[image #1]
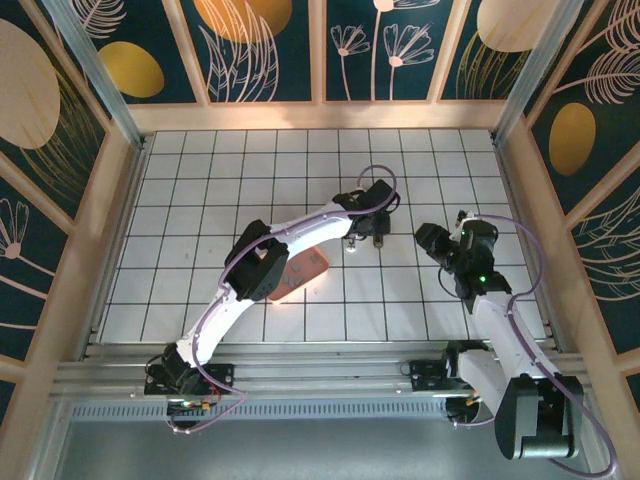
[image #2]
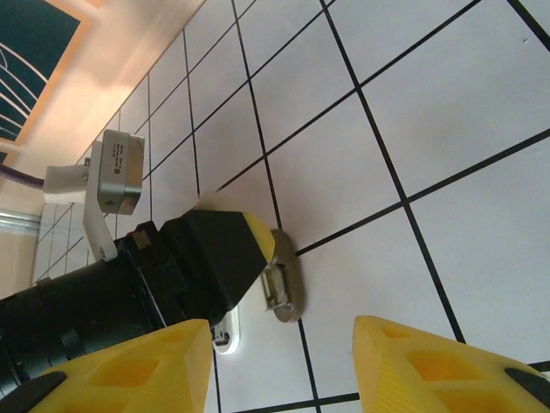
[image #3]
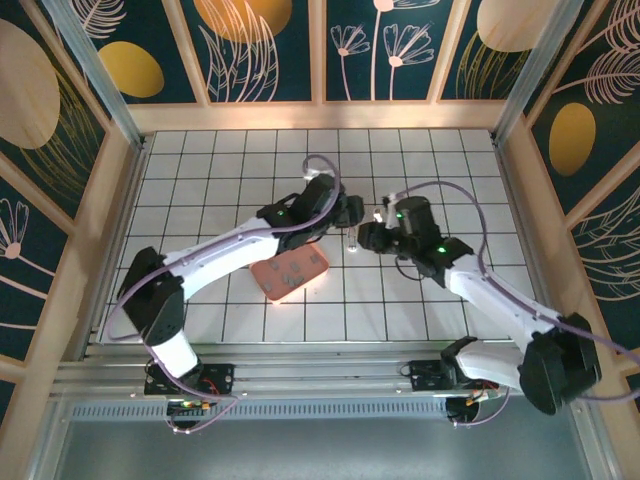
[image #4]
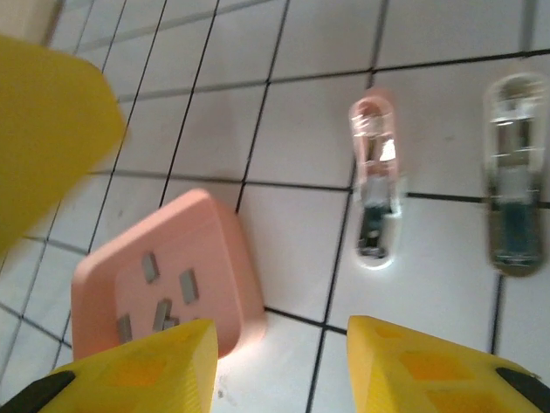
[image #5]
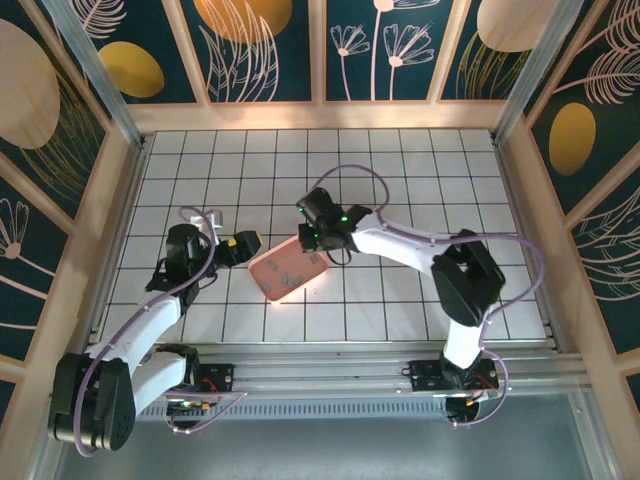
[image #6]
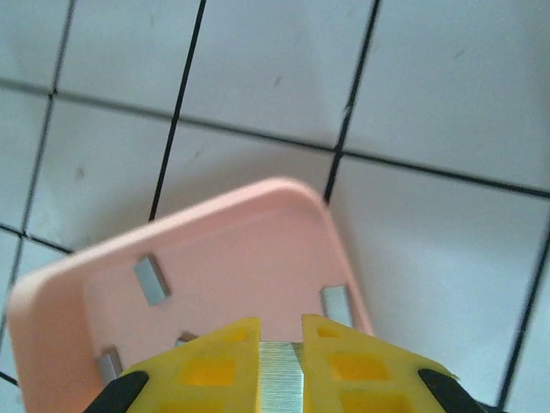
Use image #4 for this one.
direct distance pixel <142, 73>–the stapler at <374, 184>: 13.9 inches
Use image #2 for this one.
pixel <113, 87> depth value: 22.8 inches
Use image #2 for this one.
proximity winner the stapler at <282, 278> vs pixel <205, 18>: the stapler at <282, 278>
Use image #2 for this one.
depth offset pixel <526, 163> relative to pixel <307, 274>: -3.0 inches
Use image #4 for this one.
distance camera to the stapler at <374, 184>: 8.9 inches
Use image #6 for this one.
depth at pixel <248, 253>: 7.4 inches
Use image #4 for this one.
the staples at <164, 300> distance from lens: 12.5 inches
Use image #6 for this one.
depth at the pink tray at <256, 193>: 5.7 inches
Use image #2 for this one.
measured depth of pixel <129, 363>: 2.8 inches
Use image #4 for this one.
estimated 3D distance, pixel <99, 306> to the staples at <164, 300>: 2.9 inches
